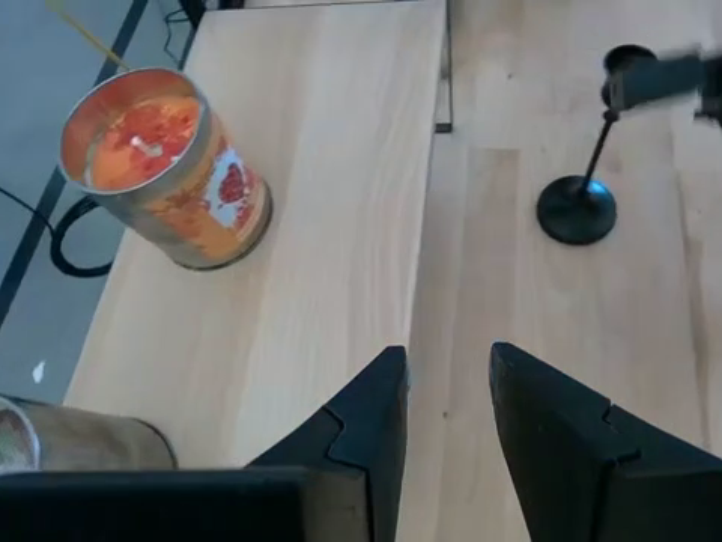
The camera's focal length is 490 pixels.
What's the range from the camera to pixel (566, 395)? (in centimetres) That's 7.6 cm.
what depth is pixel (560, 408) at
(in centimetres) Looks like 7.1 cm.
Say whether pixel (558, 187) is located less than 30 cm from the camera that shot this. No
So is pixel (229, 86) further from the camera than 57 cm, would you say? No
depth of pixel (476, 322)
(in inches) It's roughly 15.9 in from the lens.
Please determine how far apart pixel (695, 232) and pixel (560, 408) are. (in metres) About 0.416 m apart.
